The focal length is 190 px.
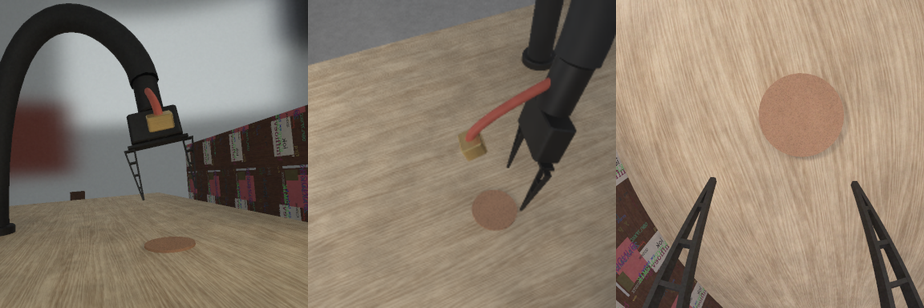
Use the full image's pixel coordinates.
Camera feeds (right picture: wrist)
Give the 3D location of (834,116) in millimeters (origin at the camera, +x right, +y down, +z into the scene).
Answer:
(63, -37, 179)

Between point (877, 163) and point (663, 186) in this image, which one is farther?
point (663, 186)

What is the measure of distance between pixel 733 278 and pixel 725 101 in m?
0.342

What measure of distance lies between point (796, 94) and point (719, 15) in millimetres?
120

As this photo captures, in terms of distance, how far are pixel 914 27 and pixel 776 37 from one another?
15.0cm

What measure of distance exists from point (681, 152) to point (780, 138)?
131 mm

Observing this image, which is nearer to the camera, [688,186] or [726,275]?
[688,186]

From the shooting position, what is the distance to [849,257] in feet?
0.841

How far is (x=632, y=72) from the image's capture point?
0.199 metres

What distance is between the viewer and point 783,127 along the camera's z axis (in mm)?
193

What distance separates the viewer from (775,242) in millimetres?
263

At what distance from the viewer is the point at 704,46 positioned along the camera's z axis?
17.6 cm

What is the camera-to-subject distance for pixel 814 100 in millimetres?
177

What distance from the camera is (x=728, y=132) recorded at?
210 mm

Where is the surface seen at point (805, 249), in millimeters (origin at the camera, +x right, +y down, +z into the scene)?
(53, 144, 261)

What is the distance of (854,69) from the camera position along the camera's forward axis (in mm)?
162

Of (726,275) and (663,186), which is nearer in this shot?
(663,186)

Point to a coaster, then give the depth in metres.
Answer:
[801, 115], 0.185 metres
